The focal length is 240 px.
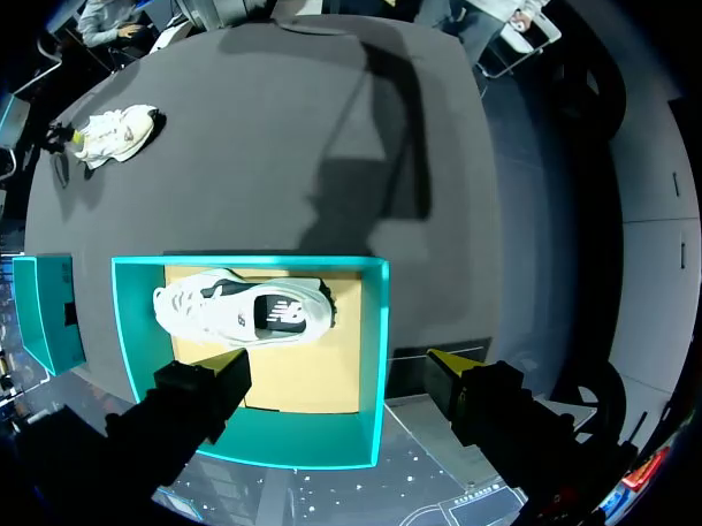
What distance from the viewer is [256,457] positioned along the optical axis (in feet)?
0.83

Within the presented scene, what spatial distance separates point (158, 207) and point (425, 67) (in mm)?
629

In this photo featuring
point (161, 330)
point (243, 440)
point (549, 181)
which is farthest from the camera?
point (549, 181)

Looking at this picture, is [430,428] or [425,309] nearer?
[430,428]

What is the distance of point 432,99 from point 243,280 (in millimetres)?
498

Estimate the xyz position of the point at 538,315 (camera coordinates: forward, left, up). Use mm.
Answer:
(1243, -1247, -347)

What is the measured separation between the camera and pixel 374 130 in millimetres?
388

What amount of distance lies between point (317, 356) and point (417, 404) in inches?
8.17

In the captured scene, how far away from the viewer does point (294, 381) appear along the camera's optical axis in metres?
0.38

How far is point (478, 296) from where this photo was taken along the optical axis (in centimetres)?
41.6

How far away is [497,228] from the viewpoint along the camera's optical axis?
0.42m

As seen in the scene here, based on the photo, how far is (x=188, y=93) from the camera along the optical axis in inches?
13.51

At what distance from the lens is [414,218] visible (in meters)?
0.40

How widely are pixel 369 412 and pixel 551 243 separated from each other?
5.573ft

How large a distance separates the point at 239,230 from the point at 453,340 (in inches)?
16.78

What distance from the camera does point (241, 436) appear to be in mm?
291

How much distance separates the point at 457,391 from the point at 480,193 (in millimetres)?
440

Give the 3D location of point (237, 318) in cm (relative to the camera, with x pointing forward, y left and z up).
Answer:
(26.8, 13.7, -6.7)

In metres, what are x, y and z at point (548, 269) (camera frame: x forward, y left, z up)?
(1.251, -1.338, -0.041)

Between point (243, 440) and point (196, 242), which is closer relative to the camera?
point (243, 440)

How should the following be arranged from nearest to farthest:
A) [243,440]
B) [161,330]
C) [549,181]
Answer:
[243,440] → [161,330] → [549,181]

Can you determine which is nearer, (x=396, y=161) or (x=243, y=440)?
(x=243, y=440)

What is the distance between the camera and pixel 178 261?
22.7 centimetres
